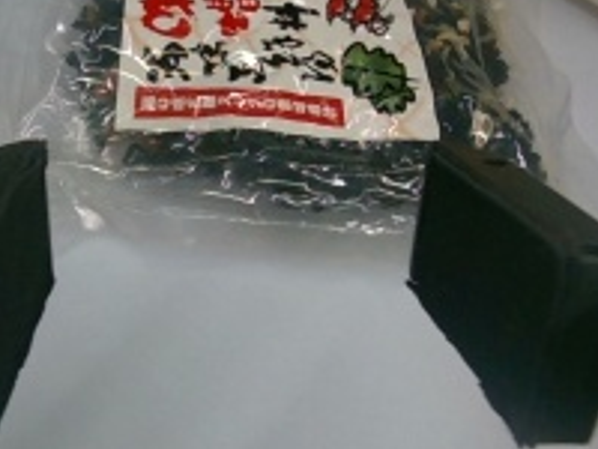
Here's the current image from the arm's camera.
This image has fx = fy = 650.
Could you estimate how far the surface at 384,190 is from the camera?
Answer: About 24.2 cm.
Could you estimate how far the surface at 458,420 is from the camera?
Answer: About 23.2 cm.
Could you estimate how far the surface at 569,240 is from the camera?
Answer: About 8.3 cm.
Could you estimate how far the surface at 447,37 is from the camera?
Answer: About 28.6 cm.
Could you estimate how far the surface at 285,312 is from the camera?
Answer: About 23.2 cm.
